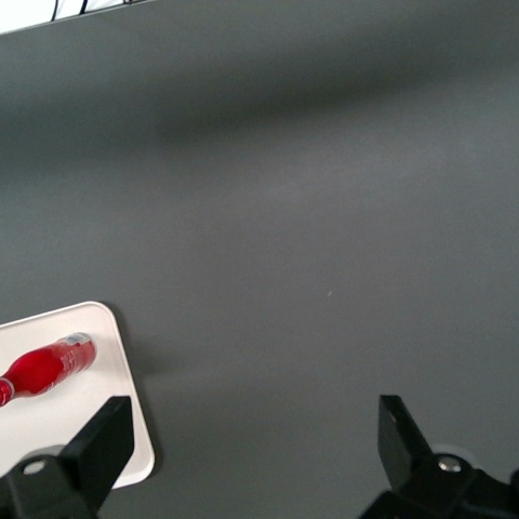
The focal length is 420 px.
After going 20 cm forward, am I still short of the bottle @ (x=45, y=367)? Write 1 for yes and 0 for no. 1
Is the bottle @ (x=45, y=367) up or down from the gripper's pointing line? Move the gripper down.
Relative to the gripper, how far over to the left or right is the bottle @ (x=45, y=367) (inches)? My estimate is 10.0 in left.
